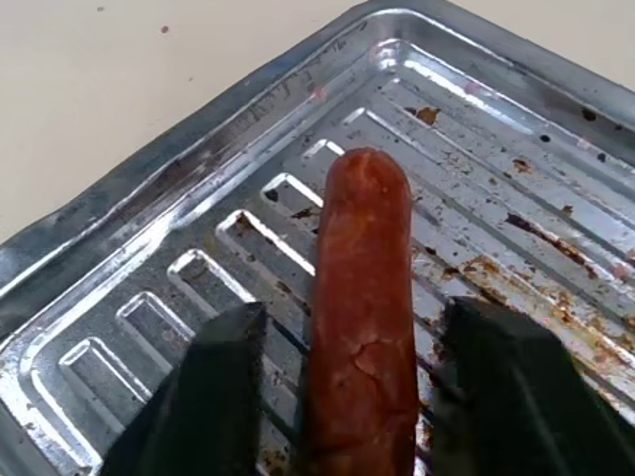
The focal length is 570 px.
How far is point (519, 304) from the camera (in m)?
0.110
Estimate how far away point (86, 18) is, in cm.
16.7
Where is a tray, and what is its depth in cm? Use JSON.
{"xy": [52, 285], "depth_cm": 11.0}
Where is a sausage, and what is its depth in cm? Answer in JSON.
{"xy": [360, 359], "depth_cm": 8.6}
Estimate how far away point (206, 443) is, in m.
0.067
